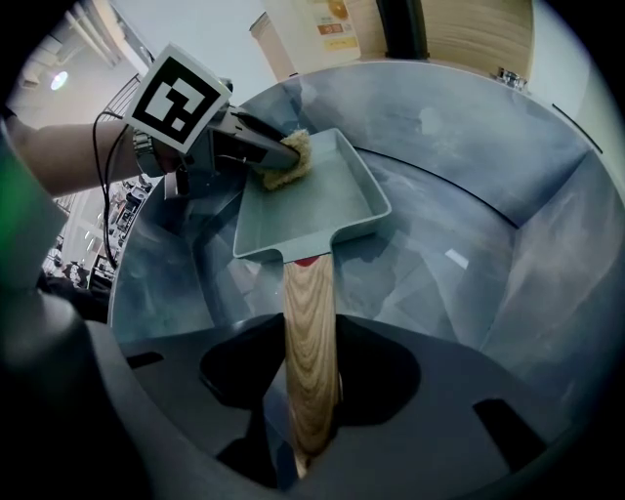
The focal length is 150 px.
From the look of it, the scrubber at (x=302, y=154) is 19 cm from the camera.
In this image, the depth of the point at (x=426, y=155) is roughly 14 cm.
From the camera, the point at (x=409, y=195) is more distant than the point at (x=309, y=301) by 6 cm.
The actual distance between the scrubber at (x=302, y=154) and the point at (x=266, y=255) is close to 15 cm.
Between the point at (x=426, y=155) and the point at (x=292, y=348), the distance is 25 cm.
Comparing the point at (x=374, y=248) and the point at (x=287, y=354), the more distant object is the point at (x=374, y=248).
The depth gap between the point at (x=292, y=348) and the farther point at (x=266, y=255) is 6 cm.
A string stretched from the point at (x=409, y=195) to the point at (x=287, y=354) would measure 20 cm.
